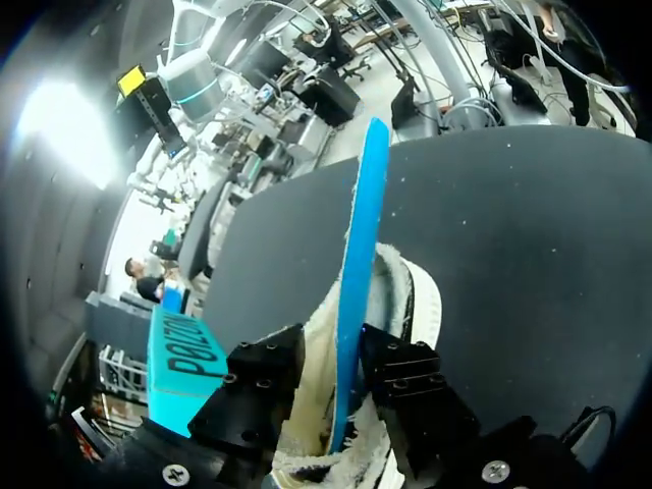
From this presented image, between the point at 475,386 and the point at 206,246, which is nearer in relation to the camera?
the point at 475,386

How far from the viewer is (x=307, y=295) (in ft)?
0.838

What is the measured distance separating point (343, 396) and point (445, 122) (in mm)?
962

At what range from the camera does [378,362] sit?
0.252 ft

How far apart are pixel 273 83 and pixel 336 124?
793 millimetres

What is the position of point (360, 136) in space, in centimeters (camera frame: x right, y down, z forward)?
(23.4, -97.2, 163.4)

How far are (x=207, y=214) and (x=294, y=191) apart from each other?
985mm

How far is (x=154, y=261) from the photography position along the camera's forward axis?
347.0 centimetres

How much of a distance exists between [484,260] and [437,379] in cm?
11.0

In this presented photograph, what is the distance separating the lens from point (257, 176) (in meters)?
2.833

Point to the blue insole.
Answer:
(351, 276)

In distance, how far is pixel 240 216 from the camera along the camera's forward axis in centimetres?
56.5

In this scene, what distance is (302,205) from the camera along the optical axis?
1.123 ft

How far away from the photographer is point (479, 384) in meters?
0.102

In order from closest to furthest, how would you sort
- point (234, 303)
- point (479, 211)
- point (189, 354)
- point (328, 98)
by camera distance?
1. point (479, 211)
2. point (189, 354)
3. point (234, 303)
4. point (328, 98)

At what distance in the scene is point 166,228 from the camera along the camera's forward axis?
3.508 meters

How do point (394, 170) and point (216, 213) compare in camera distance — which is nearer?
point (394, 170)

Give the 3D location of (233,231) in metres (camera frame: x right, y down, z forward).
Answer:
(-0.278, -0.053, 0.562)
